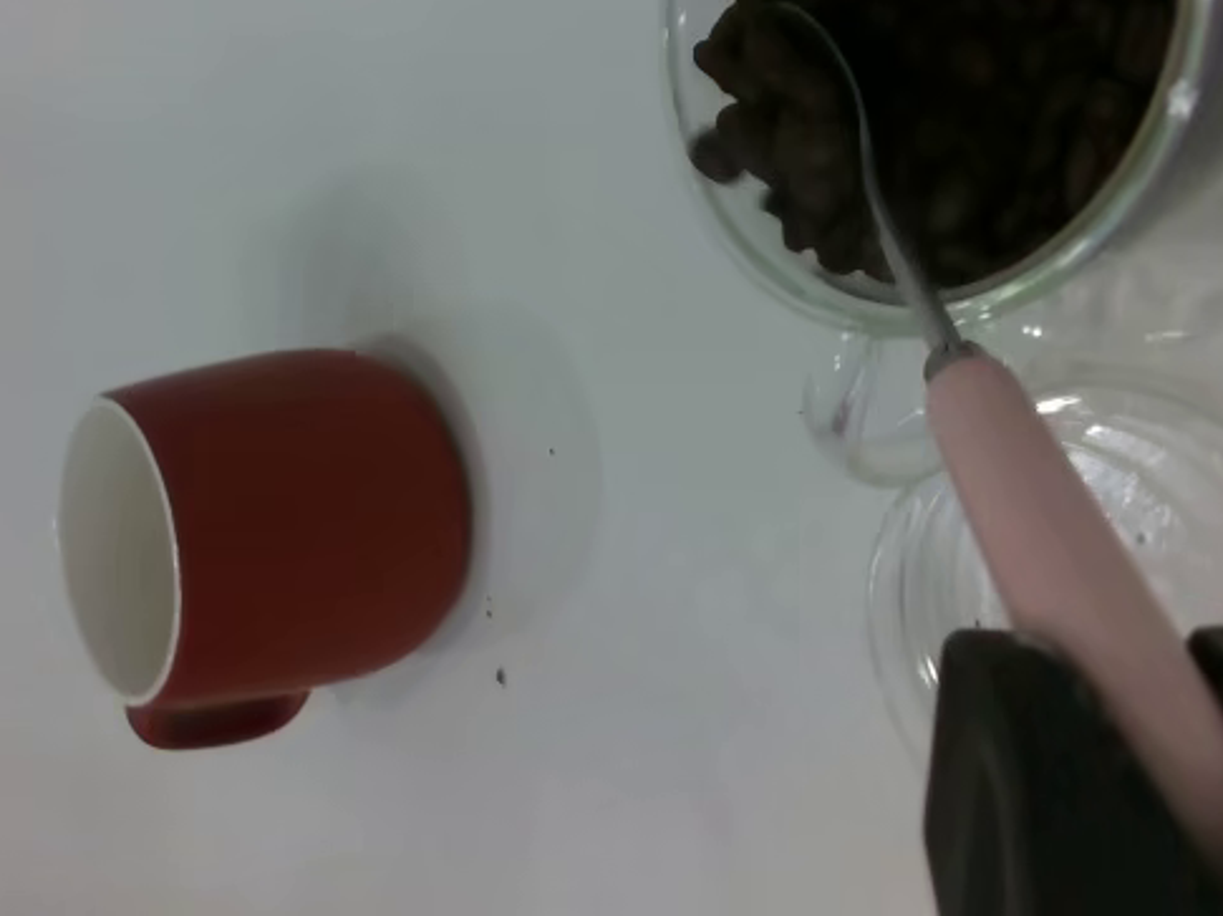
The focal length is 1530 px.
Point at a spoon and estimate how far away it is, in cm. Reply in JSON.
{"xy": [1067, 581], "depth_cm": 12.6}
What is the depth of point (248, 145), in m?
0.496
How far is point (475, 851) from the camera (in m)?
0.426
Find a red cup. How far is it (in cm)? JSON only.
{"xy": [268, 518], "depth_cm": 37.2}
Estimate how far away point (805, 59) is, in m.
0.214
